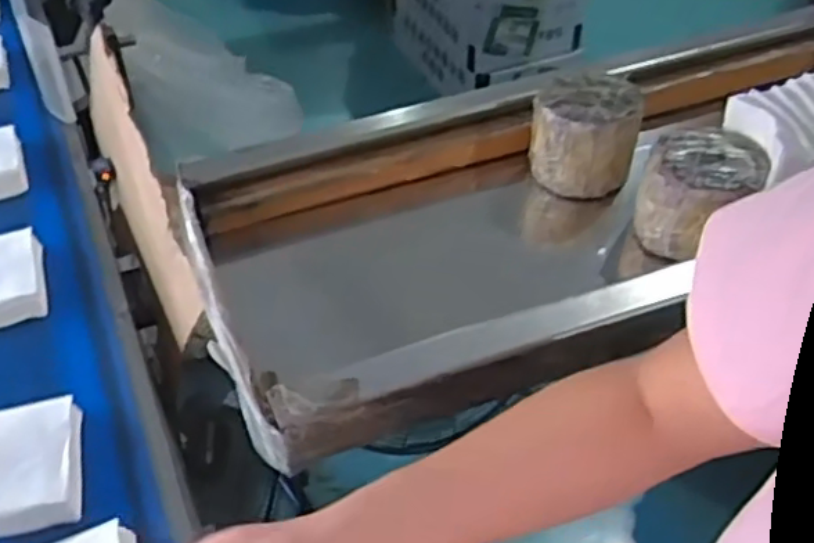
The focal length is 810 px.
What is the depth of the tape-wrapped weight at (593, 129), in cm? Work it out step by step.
Edge pixels: (584, 73), (584, 201)
Physical size ~ 11.4 cm
Size in the image = 201 - 73 = 128 px
Distance = focal length * physical size / size in the image = 810 * 11.4 / 128 = 72.1 cm
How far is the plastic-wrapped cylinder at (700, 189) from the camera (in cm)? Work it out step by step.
Edge pixels: (638, 187), (764, 187)
Physical size ~ 10.2 cm
Size in the image = 764 - 638 = 126 px
Distance = focal length * physical size / size in the image = 810 * 10.2 / 126 = 65.6 cm
